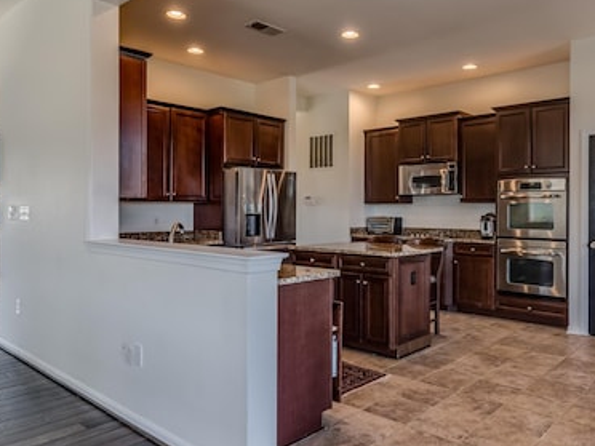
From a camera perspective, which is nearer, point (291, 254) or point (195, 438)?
point (195, 438)

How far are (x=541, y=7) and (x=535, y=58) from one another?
1597mm

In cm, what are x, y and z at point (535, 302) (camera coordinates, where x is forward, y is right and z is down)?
(523, 260, 87)

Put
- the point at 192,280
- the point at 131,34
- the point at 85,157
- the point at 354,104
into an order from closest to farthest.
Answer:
the point at 192,280 < the point at 85,157 < the point at 131,34 < the point at 354,104

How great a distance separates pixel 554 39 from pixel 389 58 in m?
1.73

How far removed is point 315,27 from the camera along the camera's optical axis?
4694 millimetres

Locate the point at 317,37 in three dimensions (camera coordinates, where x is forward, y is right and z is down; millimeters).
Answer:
(4951, 213, -1850)

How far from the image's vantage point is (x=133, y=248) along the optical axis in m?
2.98

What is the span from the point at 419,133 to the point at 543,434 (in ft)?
15.1

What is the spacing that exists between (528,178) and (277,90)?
3367mm

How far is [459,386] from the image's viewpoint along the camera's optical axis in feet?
11.4

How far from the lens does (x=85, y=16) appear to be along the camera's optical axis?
344 centimetres

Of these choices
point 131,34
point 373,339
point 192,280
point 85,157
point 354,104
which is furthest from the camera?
point 354,104

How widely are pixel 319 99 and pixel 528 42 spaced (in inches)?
133

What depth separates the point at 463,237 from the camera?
21.0ft

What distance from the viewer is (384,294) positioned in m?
4.15

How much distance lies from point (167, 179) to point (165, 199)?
21cm

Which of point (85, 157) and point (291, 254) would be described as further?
point (291, 254)

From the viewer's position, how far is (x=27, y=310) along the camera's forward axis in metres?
4.22

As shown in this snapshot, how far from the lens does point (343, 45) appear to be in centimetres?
518

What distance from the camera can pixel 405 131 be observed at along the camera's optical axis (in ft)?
22.2

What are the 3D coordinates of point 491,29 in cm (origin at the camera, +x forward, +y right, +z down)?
(457, 186, -185)

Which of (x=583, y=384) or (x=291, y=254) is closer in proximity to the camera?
(x=583, y=384)
